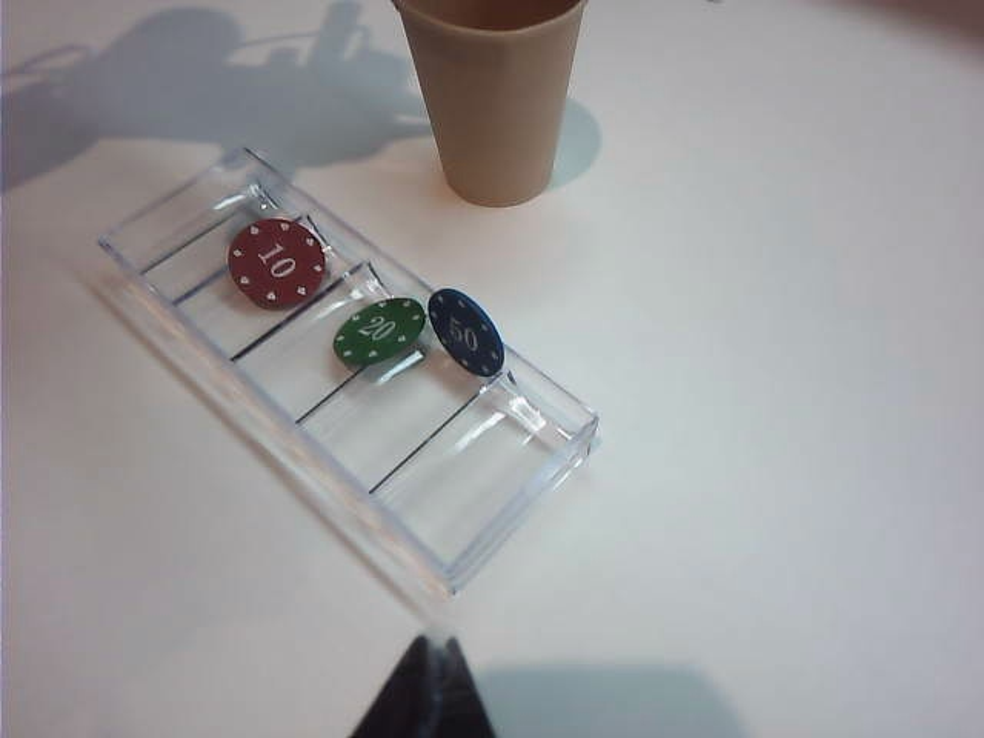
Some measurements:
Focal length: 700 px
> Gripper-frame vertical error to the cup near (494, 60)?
up 4.3 cm
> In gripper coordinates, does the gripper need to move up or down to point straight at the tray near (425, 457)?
down
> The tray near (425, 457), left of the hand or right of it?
left
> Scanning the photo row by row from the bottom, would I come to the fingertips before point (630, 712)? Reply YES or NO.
NO
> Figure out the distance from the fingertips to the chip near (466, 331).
17.2 cm
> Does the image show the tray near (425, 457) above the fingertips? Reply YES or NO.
YES
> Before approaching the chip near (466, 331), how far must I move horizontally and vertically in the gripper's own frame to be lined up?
left 0.7 cm, then down 4.3 cm
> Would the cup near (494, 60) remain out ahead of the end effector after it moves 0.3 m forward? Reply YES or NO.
NO
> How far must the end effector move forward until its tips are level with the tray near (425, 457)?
14.2 cm
